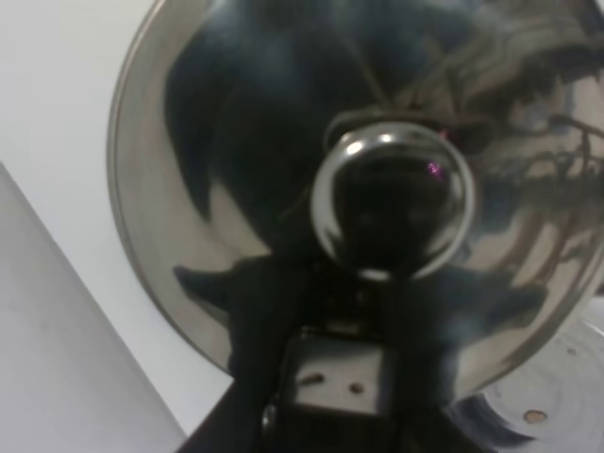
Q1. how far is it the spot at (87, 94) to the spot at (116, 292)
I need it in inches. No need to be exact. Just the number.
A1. 5

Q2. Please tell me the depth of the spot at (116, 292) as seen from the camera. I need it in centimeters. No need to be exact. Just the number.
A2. 35

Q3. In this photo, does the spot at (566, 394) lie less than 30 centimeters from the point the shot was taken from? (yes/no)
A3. Yes

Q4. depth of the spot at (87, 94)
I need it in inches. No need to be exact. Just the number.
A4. 12

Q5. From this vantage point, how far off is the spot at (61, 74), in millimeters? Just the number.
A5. 318

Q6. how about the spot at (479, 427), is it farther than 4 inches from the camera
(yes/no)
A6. Yes

